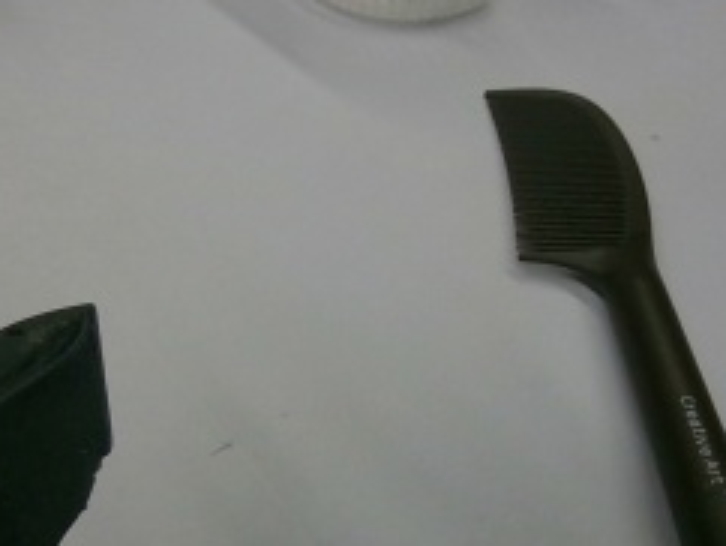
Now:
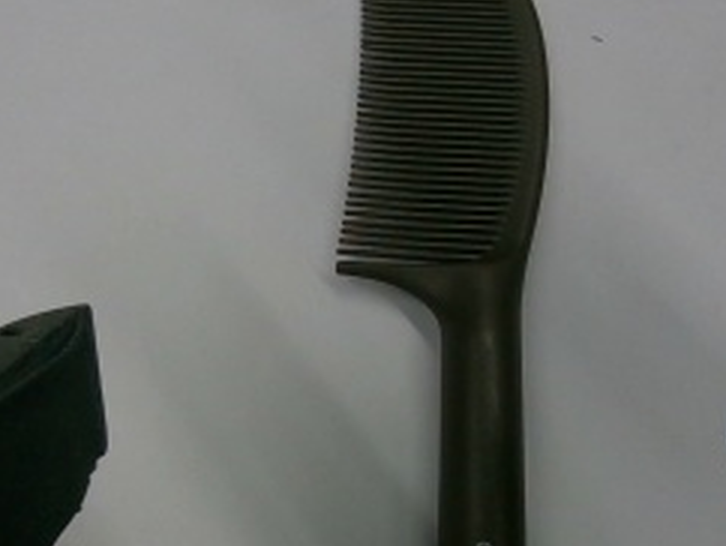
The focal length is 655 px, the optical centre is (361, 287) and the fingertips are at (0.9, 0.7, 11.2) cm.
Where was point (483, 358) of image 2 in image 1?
[642, 292]
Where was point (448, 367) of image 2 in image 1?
[614, 309]
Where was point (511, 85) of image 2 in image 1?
[609, 155]
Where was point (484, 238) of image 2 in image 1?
[615, 230]
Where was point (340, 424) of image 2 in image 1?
[532, 368]
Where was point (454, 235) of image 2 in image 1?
[593, 231]
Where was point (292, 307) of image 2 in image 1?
[487, 289]
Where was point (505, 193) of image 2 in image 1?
[621, 207]
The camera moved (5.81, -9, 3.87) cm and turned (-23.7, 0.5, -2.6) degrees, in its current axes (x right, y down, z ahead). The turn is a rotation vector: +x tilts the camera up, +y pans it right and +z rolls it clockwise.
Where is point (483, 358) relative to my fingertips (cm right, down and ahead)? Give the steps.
Match in image 1: (642, 292)
Lens distortion: small
Without the rotation = (642, 292) rotated by (23.7, -0.5, 2.6) degrees = (664, 21)
Parallax in y = 21 - 358 = -337 px
Pixels from centre = 21 - 287 = -266 px
Depth = (focal length * move down - pixels from centre * move ahead) / parallax = (655 * (-9) - (-266) * 3.87) / (-337) = (-5895 - (-1029.42)) / (-337) = -4865.58 / (-337) = 14.4 cm
Right of the camera = (x - centre x) * depth / focal length = (483 - 361) * 14.4 / 655 = 2.7 cm
Down from the camera = (y - centre y) * depth / focal length = (358 - 287) * 14.4 / 655 = 1.6 cm
Offset = (right, down, depth) - fingertips = (2.7, 1.6, 14.4) - (0.9, 0.7, 11.2) = (1.8, 0.9, 3.2) cm
Would the fingertips close on that exact spot? no
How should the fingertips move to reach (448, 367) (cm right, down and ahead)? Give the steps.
Match in image 1: (614, 309)
Lens distortion: small
Without the rotation = (614, 309) rotated by (23.7, -0.5, 2.6) degrees = (630, 39)
Parallax in y = 39 - 367 = -328 px
Pixels from centre = 39 - 287 = -248 px
Depth = (focal length * move down - pixels from centre * move ahead) / parallax = (655 * (-9) - (-248) * 3.87) / (-328) = (-5895 - (-959.76)) / (-328) = -4935.24 / (-328) = 15.0 cm
Right of the camera = (x - centre x) * depth / focal length = (448 - 361) * 15.0 / 655 = 2.0 cm
Down from the camera = (y - centre y) * depth / focal length = (367 - 287) * 15.0 / 655 = 1.8 cm
Offset = (right, down, depth) - fingertips = (2.0, 1.8, 15.0) - (0.9, 0.7, 11.2) = (1.1, 1.1, 3.8) cm
Would the fingertips close on that exact spot? no
